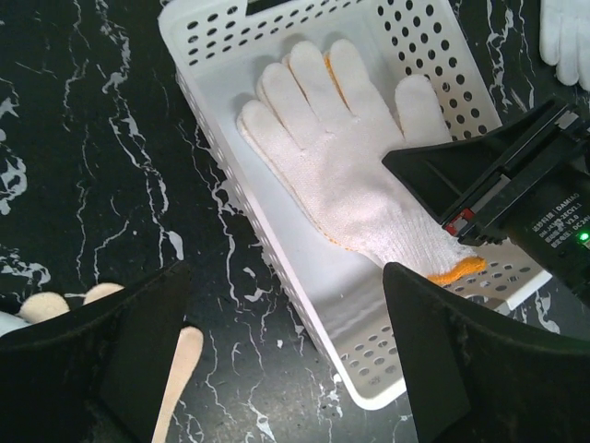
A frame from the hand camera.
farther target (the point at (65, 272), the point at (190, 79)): the point at (65, 272)
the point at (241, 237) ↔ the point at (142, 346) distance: 0.207 m
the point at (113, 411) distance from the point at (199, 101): 0.185 m
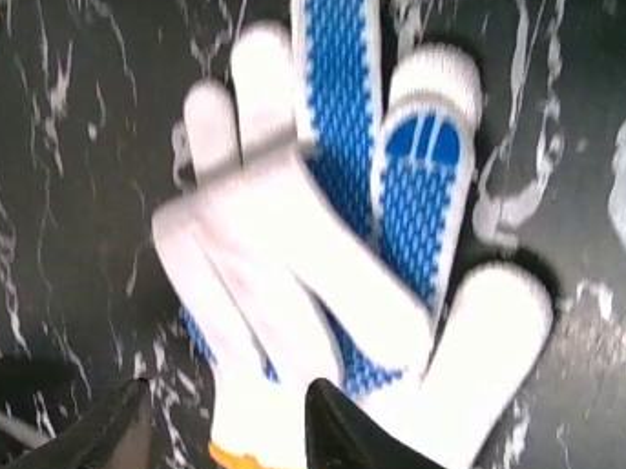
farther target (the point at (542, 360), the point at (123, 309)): the point at (123, 309)
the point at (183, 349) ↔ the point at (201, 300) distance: 0.071 m
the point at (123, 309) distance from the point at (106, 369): 0.045 m
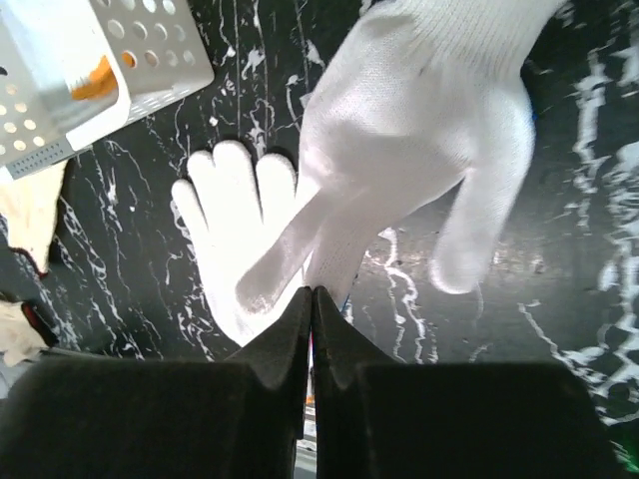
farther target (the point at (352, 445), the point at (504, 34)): the point at (504, 34)
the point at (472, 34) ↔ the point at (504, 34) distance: 0.014 m
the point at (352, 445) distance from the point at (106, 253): 0.433 m
